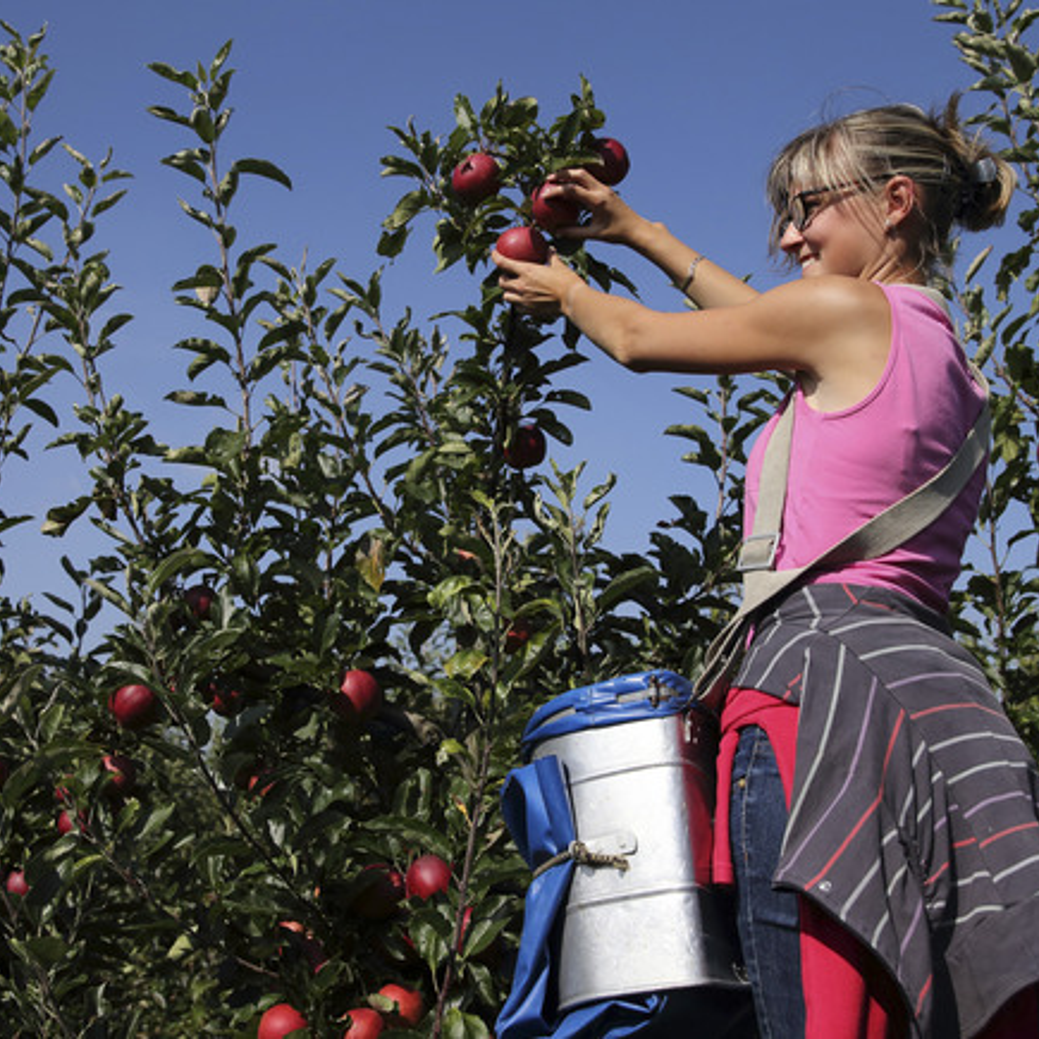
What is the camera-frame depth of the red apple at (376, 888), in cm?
250.6
